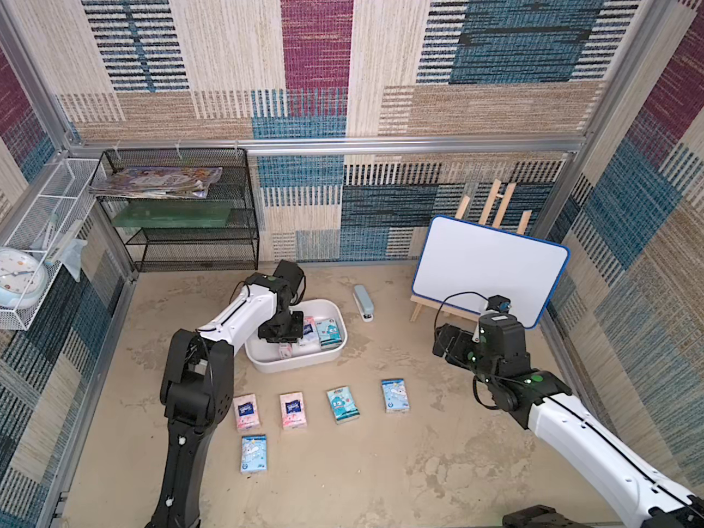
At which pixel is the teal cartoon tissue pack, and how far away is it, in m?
(343, 407), 0.916 m
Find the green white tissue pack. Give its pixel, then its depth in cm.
(327, 331), 104.3 cm
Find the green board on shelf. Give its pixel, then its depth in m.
(137, 213), 1.005 m
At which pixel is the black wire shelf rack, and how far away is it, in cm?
(234, 247), 121.4 cm
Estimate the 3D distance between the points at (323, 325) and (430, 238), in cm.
33.5
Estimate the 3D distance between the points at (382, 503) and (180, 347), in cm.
51.9
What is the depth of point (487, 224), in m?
0.92
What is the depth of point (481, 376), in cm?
68.7
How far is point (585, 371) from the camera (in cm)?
101.5
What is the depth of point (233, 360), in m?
0.60
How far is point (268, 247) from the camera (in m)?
1.22
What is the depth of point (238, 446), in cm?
86.8
